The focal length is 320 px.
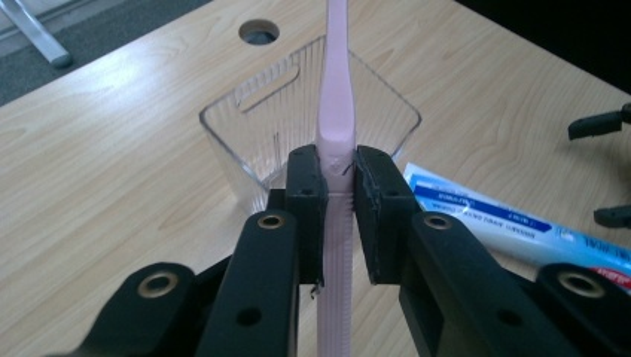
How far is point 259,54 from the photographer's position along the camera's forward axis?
372 mm

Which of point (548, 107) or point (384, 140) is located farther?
point (548, 107)

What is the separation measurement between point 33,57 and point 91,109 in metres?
1.167

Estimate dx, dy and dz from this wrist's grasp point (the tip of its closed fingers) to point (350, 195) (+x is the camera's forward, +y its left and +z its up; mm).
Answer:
(-10, -1, -3)

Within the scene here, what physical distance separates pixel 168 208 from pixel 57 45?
123.7 cm

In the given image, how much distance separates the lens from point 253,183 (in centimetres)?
17.6

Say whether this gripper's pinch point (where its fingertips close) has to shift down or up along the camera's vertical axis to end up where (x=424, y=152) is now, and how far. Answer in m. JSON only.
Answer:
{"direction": "up", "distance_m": 0.028}

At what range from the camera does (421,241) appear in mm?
70

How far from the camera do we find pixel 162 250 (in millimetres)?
257

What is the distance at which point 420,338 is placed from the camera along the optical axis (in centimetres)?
7.3

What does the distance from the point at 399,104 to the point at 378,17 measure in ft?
0.870

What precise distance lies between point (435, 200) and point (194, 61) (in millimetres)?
292

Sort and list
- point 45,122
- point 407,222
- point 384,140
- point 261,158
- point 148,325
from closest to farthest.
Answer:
point 148,325
point 407,222
point 384,140
point 261,158
point 45,122

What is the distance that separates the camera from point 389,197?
7.9cm

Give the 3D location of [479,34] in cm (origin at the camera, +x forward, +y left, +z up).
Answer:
(42.1, -21.5, 18.9)

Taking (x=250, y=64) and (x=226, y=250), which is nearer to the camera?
(x=226, y=250)

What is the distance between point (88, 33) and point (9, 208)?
124.9 cm

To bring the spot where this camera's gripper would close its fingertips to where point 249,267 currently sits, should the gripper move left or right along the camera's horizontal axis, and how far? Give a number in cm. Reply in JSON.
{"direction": "left", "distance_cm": 2.3}

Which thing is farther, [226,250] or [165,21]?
[165,21]

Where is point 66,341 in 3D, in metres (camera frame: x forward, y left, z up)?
(0.223, 0.173, -0.113)

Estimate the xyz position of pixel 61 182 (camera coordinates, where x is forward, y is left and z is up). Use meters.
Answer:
(0.278, 0.220, -0.003)

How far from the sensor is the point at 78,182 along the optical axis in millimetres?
279

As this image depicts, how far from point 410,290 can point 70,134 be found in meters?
0.344

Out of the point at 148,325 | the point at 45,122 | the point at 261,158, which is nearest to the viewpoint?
the point at 148,325

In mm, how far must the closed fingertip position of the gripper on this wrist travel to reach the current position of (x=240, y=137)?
133

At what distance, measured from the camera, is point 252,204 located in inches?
8.78

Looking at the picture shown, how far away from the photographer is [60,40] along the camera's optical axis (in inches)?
45.93
